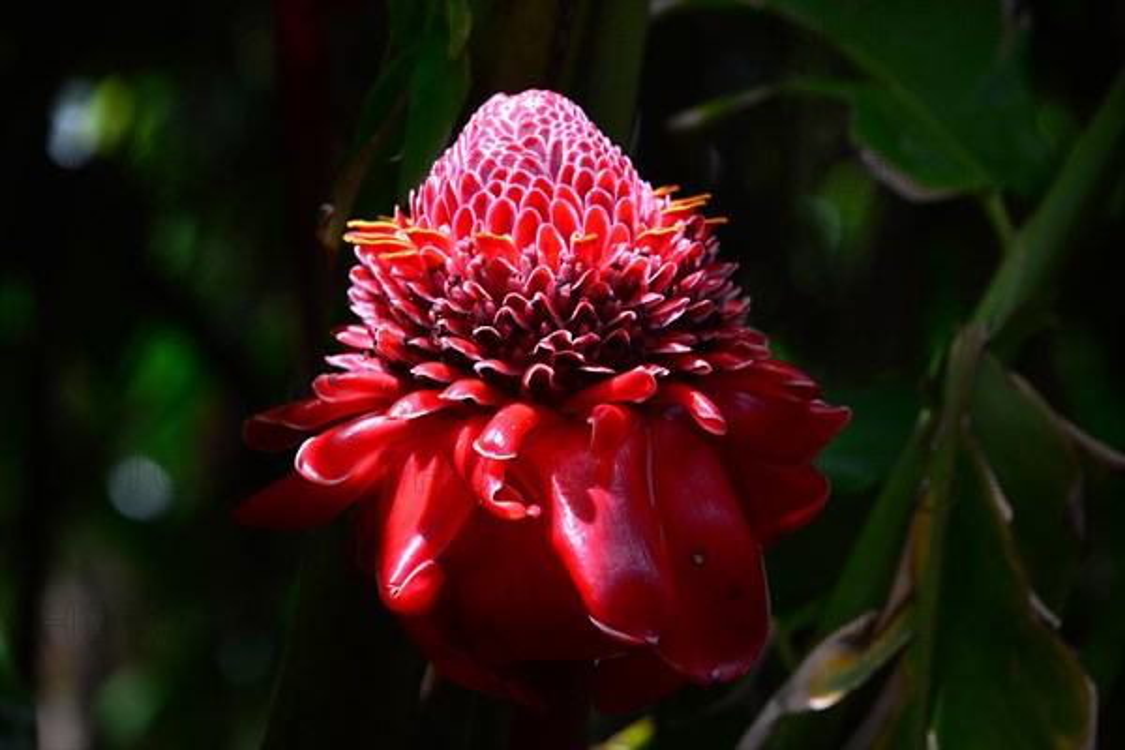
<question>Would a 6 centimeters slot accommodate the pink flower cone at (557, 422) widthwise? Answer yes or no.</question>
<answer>no</answer>
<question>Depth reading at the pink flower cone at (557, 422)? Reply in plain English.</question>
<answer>From the lens, the pink flower cone at (557, 422) is about 47.0 centimeters away.</answer>
